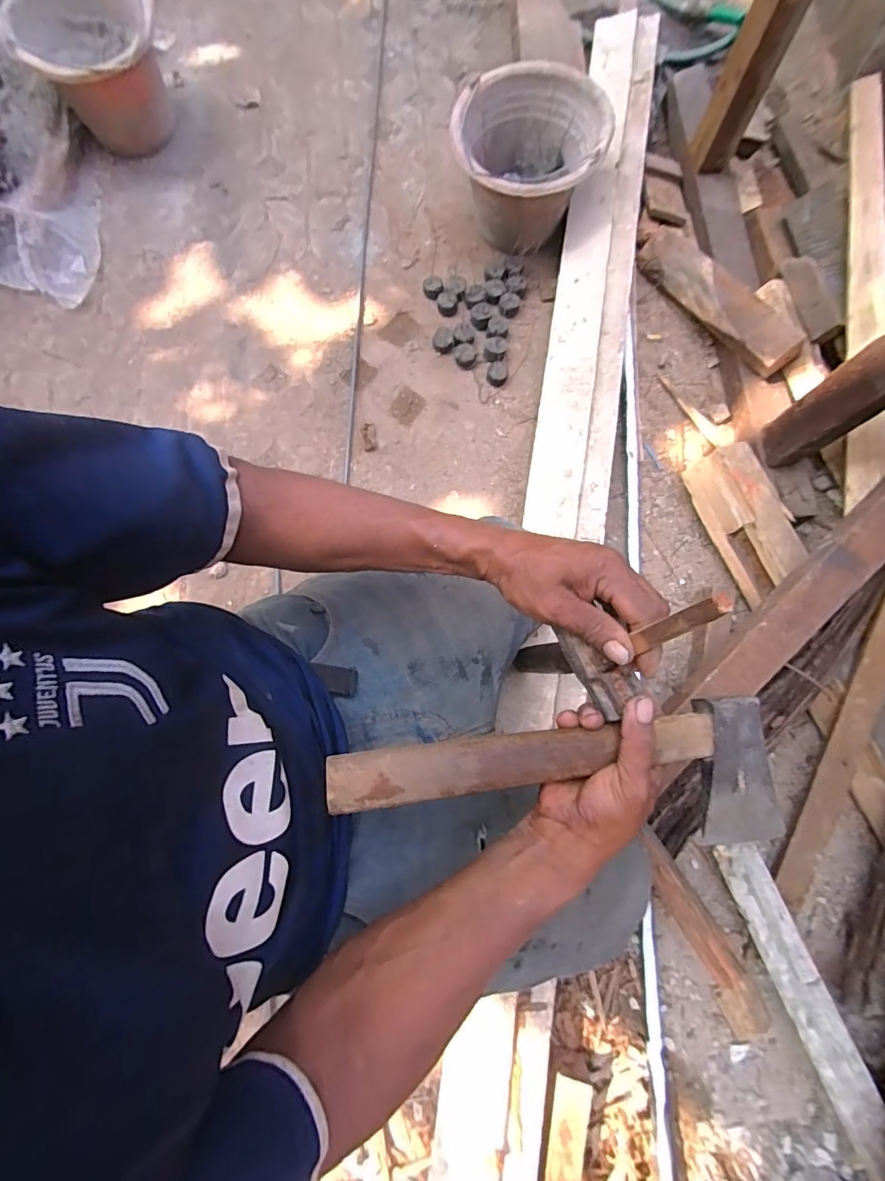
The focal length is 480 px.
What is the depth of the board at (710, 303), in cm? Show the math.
Opposite edges: (646, 239), (790, 362)
Physical span ≈ 31.3 cm
Span in the image = sqrt((790 - 646)^2 + (362 - 239)^2) = 189 px
Distance from the camera = focal length * physical span / span in the image = 480 * 31.3 / 189 = 79.5 cm
